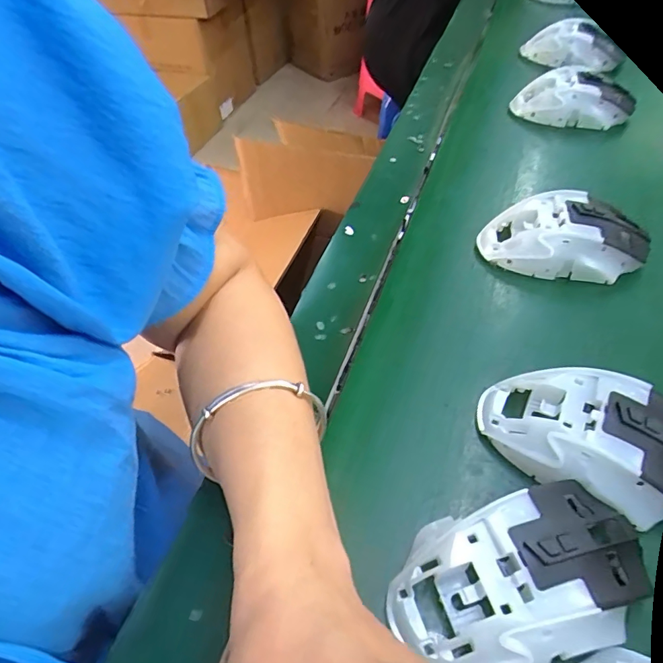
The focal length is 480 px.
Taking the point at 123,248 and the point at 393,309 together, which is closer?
the point at 123,248

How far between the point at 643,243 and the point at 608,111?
0.696 ft

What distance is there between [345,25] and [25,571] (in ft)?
6.033

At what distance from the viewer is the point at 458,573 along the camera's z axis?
21.6 centimetres

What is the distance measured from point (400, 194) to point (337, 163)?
1.297 ft

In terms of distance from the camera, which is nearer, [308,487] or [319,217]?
[308,487]

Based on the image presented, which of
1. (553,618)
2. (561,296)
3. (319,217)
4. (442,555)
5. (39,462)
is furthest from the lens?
(319,217)

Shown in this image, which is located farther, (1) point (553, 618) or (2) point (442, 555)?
(2) point (442, 555)

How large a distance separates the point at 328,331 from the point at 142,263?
0.502 feet

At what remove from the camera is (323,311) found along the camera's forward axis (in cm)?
34.0

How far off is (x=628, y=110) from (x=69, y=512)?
57.1 centimetres

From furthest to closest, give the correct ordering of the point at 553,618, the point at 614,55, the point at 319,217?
the point at 319,217 → the point at 614,55 → the point at 553,618

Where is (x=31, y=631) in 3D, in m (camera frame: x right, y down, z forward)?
(-0.101, 0.101, 0.161)

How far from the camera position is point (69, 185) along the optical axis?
180 mm

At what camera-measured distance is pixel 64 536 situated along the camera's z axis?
16.5 centimetres

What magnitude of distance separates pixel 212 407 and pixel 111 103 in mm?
132

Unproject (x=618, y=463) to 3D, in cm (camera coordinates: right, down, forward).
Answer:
(13.8, 6.3, 22.9)

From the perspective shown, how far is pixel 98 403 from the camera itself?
0.178 metres

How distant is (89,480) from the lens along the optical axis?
17.6cm

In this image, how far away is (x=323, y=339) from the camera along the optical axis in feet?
1.066

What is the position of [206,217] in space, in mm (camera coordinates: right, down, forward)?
(-65, -59, 248)

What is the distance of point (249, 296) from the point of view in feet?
0.886

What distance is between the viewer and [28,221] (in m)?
0.152
